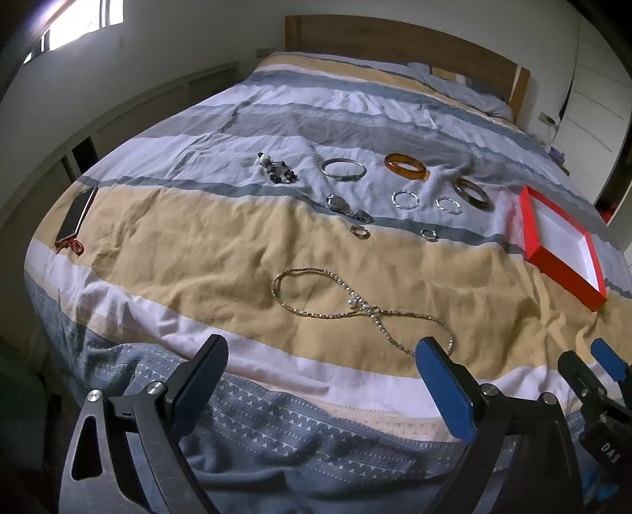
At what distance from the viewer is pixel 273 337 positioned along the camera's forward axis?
0.647 ft

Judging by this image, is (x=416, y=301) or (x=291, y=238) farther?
(x=291, y=238)

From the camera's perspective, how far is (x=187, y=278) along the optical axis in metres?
0.227

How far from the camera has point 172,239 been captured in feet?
0.842

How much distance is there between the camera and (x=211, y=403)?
0.141 metres

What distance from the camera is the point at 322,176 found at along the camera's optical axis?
1.111 ft

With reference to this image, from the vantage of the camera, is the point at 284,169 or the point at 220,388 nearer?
the point at 220,388

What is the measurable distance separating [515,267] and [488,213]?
0.364 ft

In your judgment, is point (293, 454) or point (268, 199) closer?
point (293, 454)

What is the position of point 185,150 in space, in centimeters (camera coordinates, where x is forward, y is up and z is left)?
(37.4, 22.8, 26.0)

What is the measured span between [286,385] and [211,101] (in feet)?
2.962

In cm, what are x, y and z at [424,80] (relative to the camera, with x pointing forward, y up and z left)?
(104.5, 114.0, -62.2)

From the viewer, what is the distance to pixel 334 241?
0.251 metres

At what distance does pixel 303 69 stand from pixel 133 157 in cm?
108.8

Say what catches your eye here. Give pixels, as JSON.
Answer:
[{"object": "necklace", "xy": [356, 308]}]

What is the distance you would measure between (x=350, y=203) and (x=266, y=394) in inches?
9.78

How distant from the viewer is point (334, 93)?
72.0 centimetres

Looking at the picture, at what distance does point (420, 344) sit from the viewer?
0.344ft
